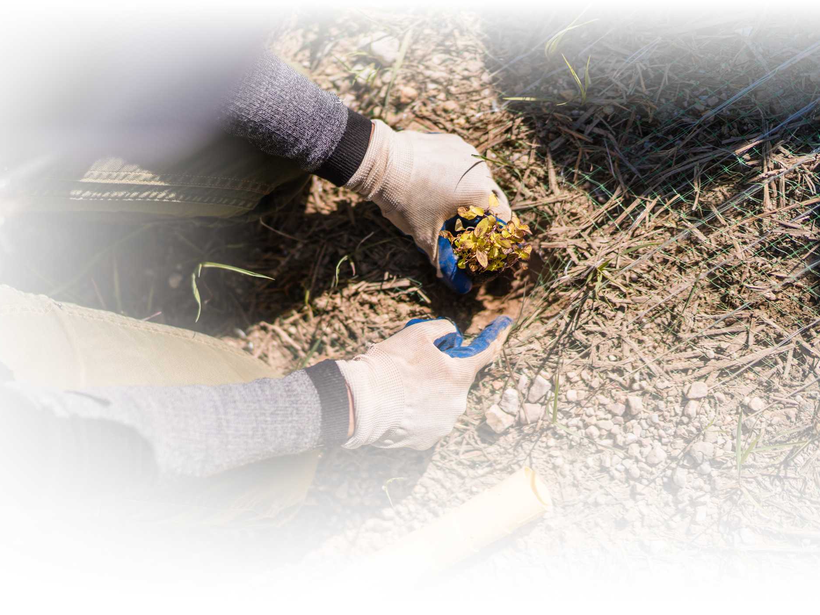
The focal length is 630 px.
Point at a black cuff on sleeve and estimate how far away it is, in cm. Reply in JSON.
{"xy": [331, 401], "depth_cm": 51.2}
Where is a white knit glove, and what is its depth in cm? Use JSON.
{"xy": [416, 383], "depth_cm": 55.0}
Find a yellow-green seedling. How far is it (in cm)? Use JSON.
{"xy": [488, 241], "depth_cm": 54.2}
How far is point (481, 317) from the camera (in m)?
0.62
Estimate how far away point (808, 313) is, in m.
0.55
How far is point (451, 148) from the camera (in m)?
0.58
